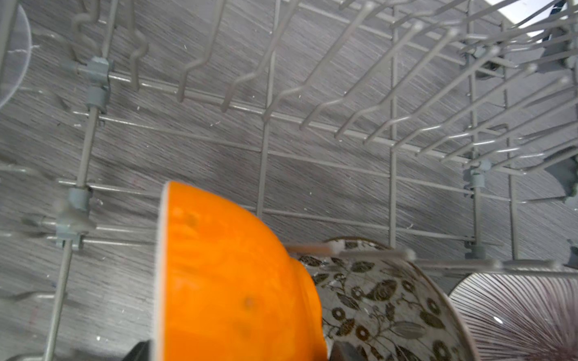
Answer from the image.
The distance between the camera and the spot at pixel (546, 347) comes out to 21.5 cm.
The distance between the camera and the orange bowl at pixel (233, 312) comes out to 7.1 cm.
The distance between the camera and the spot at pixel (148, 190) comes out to 18.3 cm.
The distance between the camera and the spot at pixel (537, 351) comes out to 21.3 cm.
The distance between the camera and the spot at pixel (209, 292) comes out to 7.0 cm.
